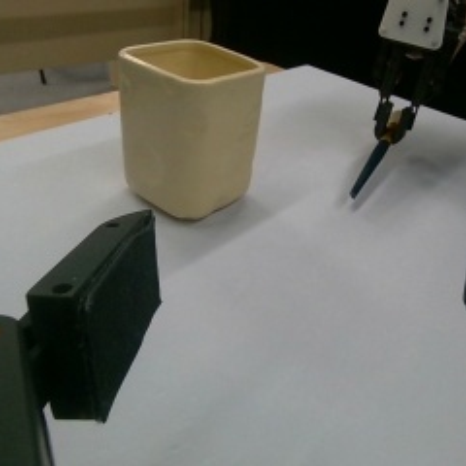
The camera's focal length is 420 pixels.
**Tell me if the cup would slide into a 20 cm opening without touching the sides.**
yes

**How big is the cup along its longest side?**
about 14.2 cm

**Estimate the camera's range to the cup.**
about 25.9 cm

